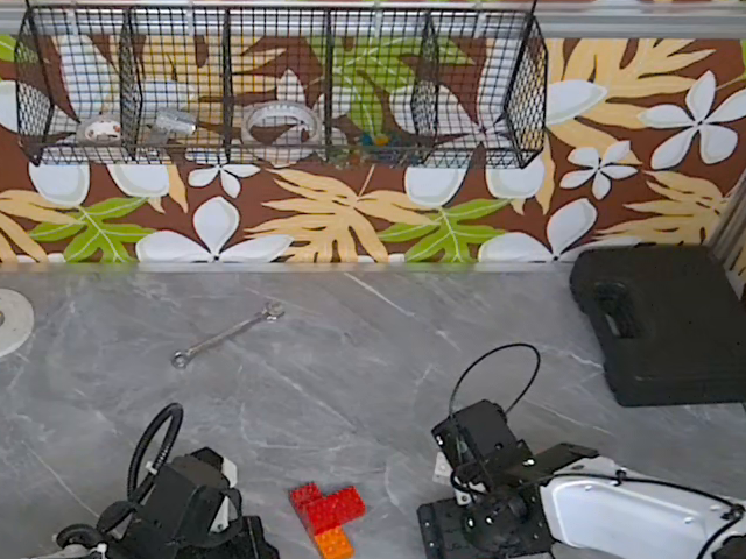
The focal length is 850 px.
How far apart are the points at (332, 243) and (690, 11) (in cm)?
52.6
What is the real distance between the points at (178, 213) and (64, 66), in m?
0.268
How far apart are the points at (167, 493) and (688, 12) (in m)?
0.786
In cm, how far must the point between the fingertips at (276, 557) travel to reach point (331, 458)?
16.9
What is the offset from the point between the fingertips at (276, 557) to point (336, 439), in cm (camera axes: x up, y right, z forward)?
11.3, 7.6, 13.6
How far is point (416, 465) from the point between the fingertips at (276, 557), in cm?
22.1
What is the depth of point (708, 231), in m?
1.224
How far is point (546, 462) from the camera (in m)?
0.703
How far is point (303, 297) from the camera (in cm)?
120.8
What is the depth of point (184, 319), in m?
1.189
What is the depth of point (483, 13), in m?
0.926
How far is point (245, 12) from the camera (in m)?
0.924
